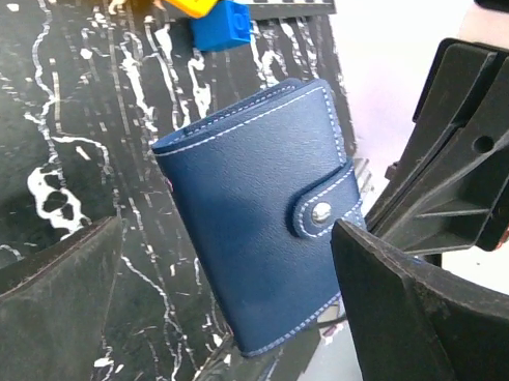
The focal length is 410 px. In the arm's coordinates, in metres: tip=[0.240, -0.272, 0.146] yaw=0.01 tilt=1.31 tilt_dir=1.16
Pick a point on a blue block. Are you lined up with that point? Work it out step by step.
Blue block: at (223, 29)
Going straight down, the gripper lands at: (200, 229)
Gap right in the image: about 0.123 m
Gap up in the image: about 0.174 m
Image right, in the arm's axes = (cos(yaw), sin(yaw)) = (cos(0.01), sin(0.01)) = (1.000, 0.010)
Image up, in the arm's axes = (-sin(yaw), cos(yaw)) = (-0.010, 1.000)
Move = gap right * image right + gap up * image up = 0.123 * (1.000, 0.010) + 0.174 * (-0.010, 1.000) = (0.121, 0.175) m
Goal = tip + move = (0.240, -0.272) + (0.121, 0.175) = (0.361, -0.097) m
Length of the move = sqrt(0.121^2 + 0.175^2) = 0.213 m
Lined up (within 0.02 m)? 0.213 >= 0.02, so no
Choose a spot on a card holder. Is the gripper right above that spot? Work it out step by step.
Card holder: at (257, 172)
Going straight down, the gripper lands at: (200, 229)
Gap right in the image: about 0.009 m
Gap up in the image: about 0.021 m
Image right, in the arm's axes = (cos(yaw), sin(yaw)) = (cos(0.01), sin(0.01)) = (1.000, 0.010)
Image up, in the arm's axes = (-sin(yaw), cos(yaw)) = (-0.010, 1.000)
Move = gap right * image right + gap up * image up = 0.009 * (1.000, 0.010) + 0.021 * (-0.010, 1.000) = (0.009, 0.021) m
Goal = tip + move = (0.240, -0.272) + (0.009, 0.021) = (0.249, -0.251) m
Length of the move = sqrt(0.009^2 + 0.021^2) = 0.023 m
Lined up (within 0.02 m)? 0.023 >= 0.02, so no
